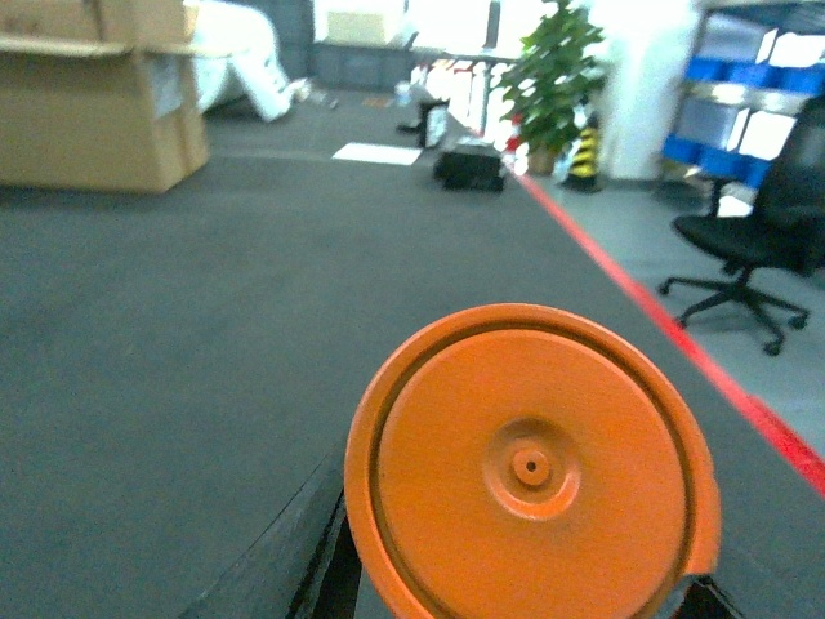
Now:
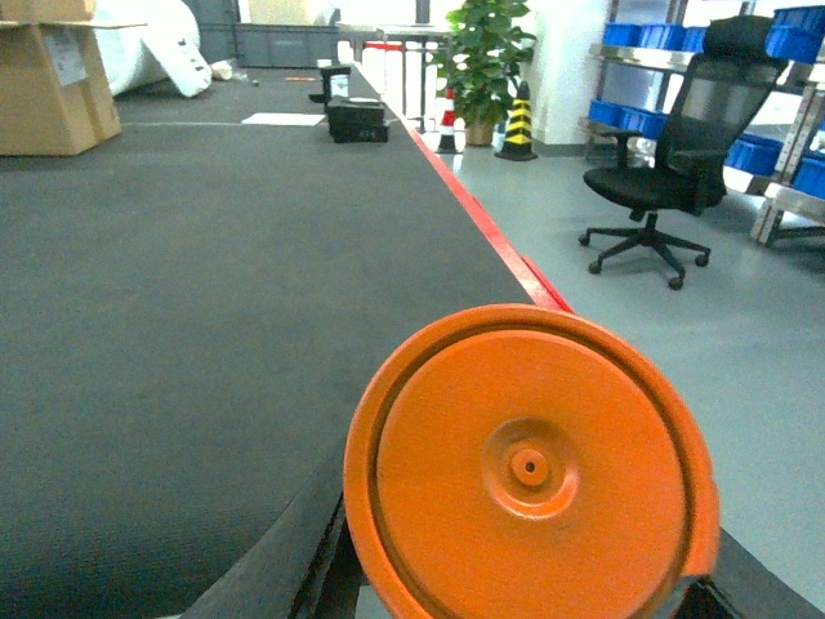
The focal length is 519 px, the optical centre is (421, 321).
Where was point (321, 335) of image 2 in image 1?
hidden
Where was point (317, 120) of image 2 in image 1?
[414, 158]
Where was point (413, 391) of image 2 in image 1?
moved
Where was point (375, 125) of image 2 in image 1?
[491, 175]
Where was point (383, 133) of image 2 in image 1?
[498, 183]
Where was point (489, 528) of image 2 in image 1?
moved
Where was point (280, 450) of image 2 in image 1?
out of view
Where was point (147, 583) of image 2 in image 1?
out of view
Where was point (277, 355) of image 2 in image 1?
hidden
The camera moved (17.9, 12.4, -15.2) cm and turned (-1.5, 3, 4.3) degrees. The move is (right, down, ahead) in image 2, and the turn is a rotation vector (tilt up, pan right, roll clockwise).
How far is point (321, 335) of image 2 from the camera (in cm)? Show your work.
In image 1: hidden, so can't triangulate
Depth: about 53.4 cm
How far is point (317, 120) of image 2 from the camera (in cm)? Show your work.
In image 1: (414, 158)
Lens distortion: small
Corrected for the turn = (414, 158) rotated by (1.5, -3, -4.3) degrees = (374, 145)
Disparity in x = 374 - 317 = 57 px
Pixels from centre = 374 - 421 = -47 px
Depth = (focal length * move right - pixels from centre * move ahead) / disparity = (519 * 17.9 - (-47) * (-15.2)) / 57 = (9290.1 - 714.4) / 57 = 8575.7 / 57 = 150.5 cm
